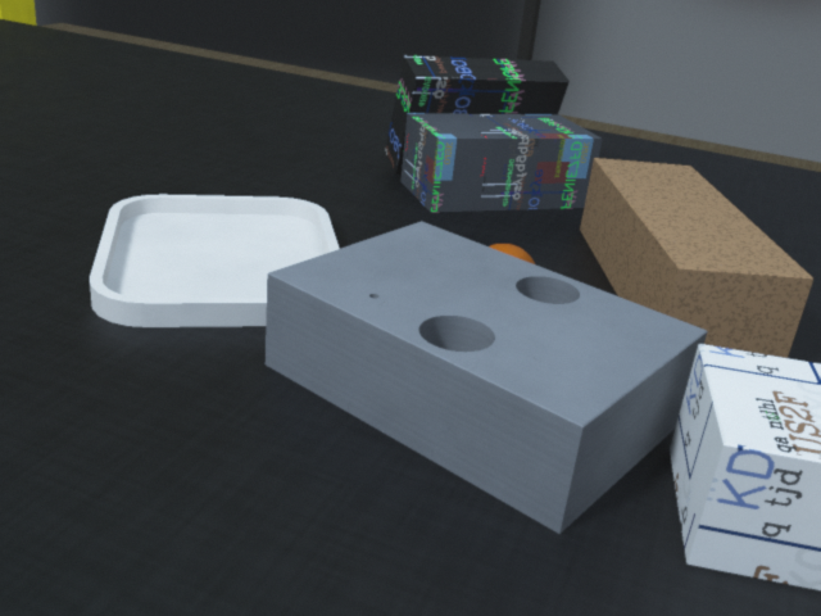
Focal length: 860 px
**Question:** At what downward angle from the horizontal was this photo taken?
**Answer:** 26°.

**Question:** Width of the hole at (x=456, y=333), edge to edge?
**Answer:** 32 millimeters.

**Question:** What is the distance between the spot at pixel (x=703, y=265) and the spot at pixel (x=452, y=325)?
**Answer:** 148 millimeters.

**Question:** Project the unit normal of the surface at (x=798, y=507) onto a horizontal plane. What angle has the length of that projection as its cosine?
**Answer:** 0°.

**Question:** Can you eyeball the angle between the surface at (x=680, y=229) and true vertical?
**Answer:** 90°.

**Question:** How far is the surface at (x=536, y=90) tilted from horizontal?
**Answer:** 73°.

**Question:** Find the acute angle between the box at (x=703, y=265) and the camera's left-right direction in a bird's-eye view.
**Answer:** 88°.

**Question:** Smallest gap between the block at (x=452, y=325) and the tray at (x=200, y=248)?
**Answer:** 13 millimeters.

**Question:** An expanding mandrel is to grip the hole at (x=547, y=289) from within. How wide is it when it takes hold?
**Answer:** 31 millimeters.

